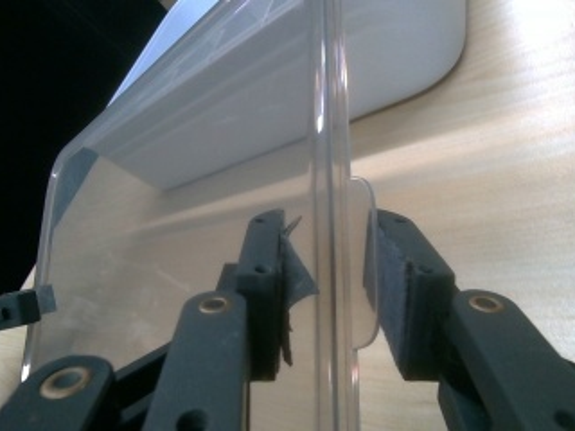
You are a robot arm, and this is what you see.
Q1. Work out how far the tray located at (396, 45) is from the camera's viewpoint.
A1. 0.195 m

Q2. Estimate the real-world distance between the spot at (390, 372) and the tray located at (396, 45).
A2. 0.153 m

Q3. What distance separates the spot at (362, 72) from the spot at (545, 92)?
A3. 0.087 m

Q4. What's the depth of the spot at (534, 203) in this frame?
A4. 0.151 m

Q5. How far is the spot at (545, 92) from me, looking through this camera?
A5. 0.173 m

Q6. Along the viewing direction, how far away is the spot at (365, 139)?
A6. 0.233 m

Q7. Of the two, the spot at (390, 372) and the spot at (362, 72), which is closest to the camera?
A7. The spot at (390, 372)

